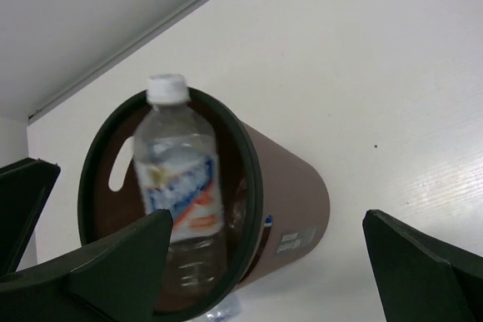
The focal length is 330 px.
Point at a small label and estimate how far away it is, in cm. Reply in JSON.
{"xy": [296, 240], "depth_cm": 34.5}
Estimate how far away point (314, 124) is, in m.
0.478
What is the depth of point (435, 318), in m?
0.087
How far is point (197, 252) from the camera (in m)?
0.270
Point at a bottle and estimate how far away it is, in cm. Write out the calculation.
Pixel: (175, 142)
Edge pixels: (165, 75), (192, 296)
Size in the image = sqrt((192 - 165)^2 + (296 - 75)^2) = 223 px
Real size: about 17.3 cm
Distance = focal length * real size / size in the image = 330 * 17.3 / 223 = 25.6 cm
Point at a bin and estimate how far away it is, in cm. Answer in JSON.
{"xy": [272, 248], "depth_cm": 28.8}
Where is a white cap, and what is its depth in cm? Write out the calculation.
Pixel: (167, 88)
Edge pixels: (146, 90), (187, 88)
Size in the image = sqrt((187 - 146)^2 + (90 - 88)^2) = 41 px
Real size: about 3.0 cm
Distance = focal length * real size / size in the image = 330 * 3.0 / 41 = 24.1 cm
